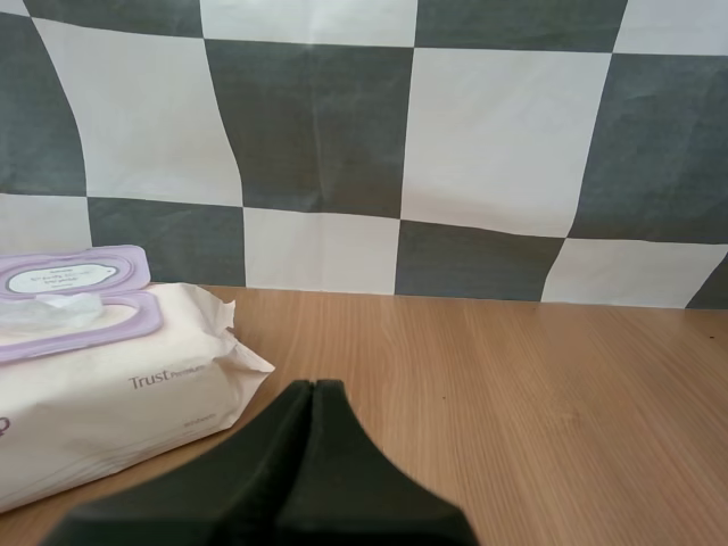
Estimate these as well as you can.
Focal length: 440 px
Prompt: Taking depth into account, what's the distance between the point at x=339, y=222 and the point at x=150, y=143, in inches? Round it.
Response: Approximately 7 in

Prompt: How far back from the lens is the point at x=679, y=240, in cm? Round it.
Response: Approximately 42 cm

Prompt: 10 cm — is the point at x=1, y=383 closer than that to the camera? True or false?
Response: False

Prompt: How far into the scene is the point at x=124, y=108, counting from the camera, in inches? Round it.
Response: Approximately 15 in

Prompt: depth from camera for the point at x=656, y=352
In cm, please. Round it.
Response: Approximately 41 cm

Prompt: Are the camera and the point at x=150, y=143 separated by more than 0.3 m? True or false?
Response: True

